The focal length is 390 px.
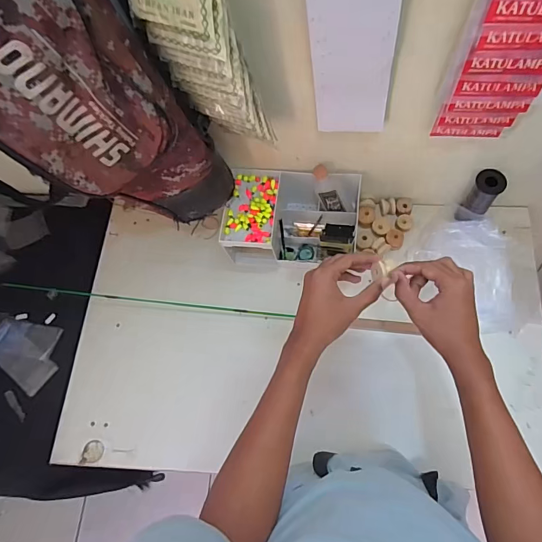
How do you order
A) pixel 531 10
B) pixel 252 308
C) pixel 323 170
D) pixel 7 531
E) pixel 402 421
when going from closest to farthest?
pixel 531 10
pixel 402 421
pixel 323 170
pixel 252 308
pixel 7 531

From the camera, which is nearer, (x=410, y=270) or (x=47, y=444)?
(x=410, y=270)

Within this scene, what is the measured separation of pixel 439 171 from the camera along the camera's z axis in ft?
2.143

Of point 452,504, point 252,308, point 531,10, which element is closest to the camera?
point 531,10

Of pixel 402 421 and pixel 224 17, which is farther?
pixel 402 421

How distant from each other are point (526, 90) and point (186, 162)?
0.433m

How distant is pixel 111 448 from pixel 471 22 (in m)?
0.766

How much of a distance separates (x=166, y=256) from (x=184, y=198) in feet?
0.668

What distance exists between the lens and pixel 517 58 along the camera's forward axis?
397 mm

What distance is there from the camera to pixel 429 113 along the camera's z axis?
52.7 cm

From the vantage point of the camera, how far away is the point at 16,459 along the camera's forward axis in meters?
0.675

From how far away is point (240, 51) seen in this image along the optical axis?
1.373ft

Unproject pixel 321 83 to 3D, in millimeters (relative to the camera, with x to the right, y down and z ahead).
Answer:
(65, -234, 491)

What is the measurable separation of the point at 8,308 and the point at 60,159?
1.468 ft

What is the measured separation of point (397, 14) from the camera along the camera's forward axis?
388 millimetres

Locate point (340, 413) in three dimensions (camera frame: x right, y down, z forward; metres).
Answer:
(0.117, 0.237, 0.625)

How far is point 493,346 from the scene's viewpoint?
61.3 cm

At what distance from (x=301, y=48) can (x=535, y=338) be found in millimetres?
569

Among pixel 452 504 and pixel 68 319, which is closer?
pixel 452 504

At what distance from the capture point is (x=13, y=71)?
364mm

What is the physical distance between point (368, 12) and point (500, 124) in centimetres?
24.4

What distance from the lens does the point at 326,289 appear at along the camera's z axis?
17.12 inches

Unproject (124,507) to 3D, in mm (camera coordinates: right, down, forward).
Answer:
(-442, 725, 1220)
